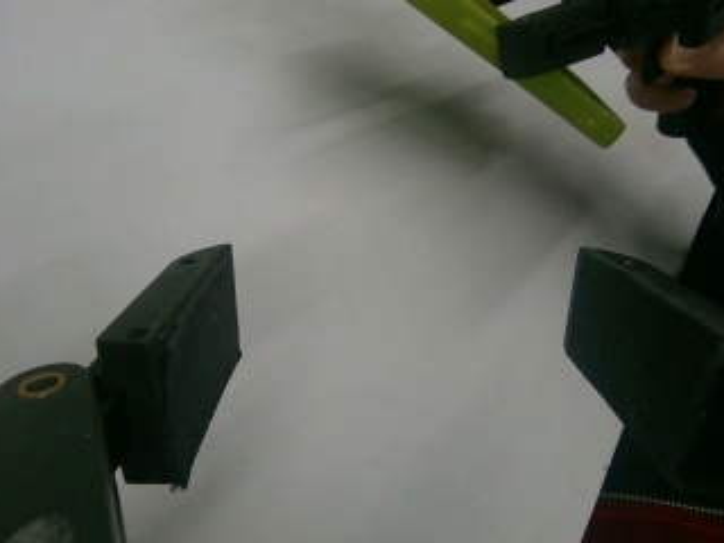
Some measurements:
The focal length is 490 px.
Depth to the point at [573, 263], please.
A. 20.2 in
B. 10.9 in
B. 10.9 in
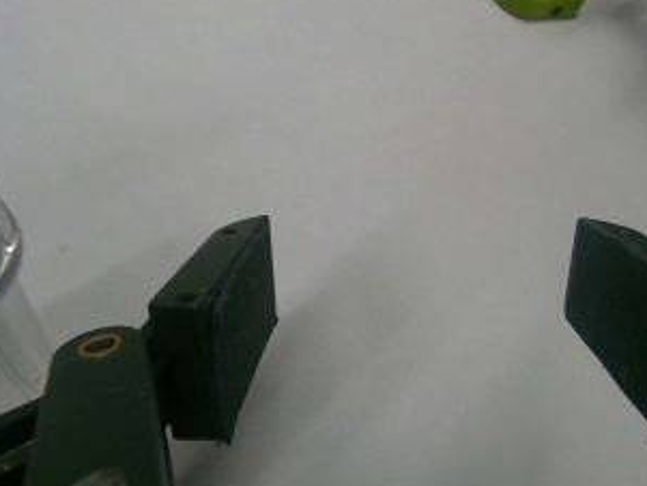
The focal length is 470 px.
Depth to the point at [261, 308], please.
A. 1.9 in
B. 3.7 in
B. 3.7 in
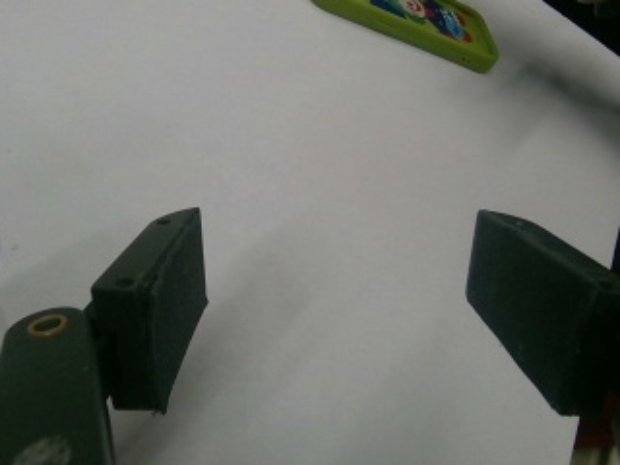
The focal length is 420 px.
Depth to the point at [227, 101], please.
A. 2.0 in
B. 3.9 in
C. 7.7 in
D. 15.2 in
C. 7.7 in
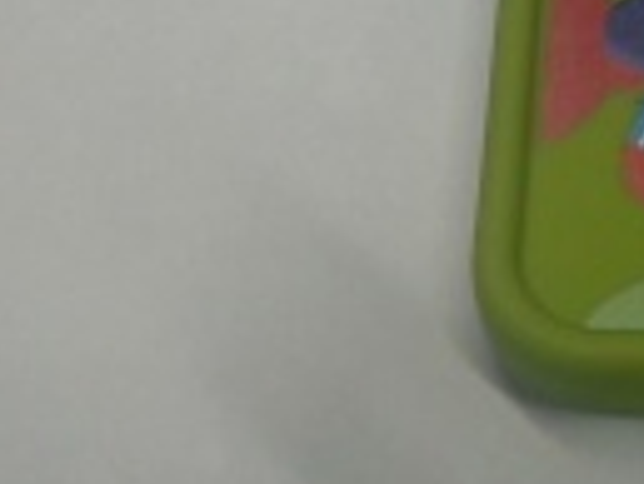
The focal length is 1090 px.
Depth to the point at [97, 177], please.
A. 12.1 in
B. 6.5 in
B. 6.5 in
